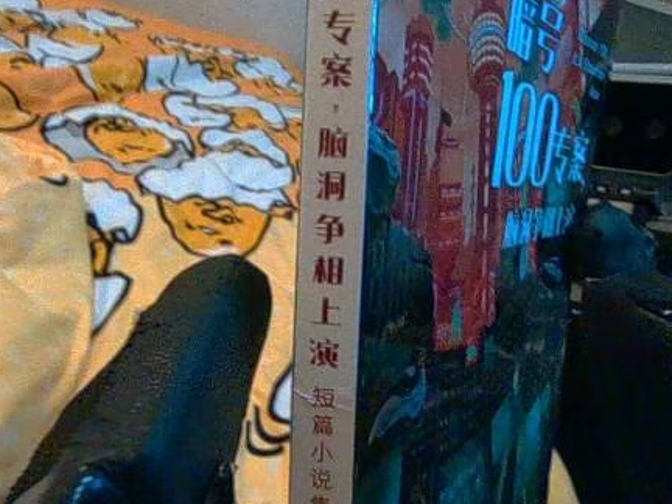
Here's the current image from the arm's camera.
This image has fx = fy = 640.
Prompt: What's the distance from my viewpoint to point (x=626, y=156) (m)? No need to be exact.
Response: 0.27

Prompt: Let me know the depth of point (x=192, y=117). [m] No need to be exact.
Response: 0.93

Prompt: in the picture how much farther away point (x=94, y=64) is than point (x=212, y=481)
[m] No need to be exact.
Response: 0.83

